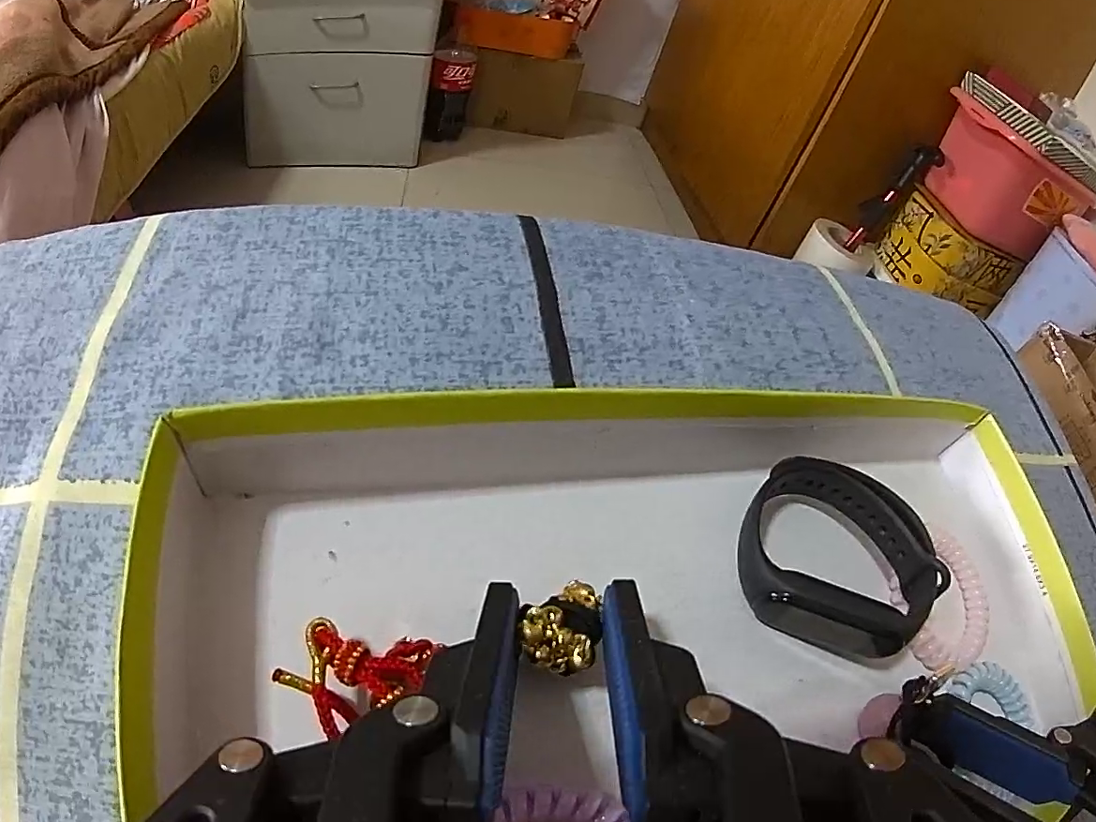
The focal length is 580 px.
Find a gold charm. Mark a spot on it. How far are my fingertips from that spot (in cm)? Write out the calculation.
Where the fingertips would meet: at (556, 601), depth ≈ 13.1 cm
Gold charm: at (558, 624), depth ≈ 12.3 cm
Ahead = object depth − fingertip depth = 12.3 − 13.1 = -0.8 cm
Right of the fingertips ≈ 0.0 cm
Down from the fingertips ≈ 0.3 cm
Straight-line distance = √(ahead² + right² + down²) = √((-0.8)² + 0.0² + 0.3²) = 0.9 cm
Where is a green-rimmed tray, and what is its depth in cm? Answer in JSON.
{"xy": [566, 402], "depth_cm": 13.5}
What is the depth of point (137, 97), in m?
0.521
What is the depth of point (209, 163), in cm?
98.5
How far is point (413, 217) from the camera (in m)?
0.207
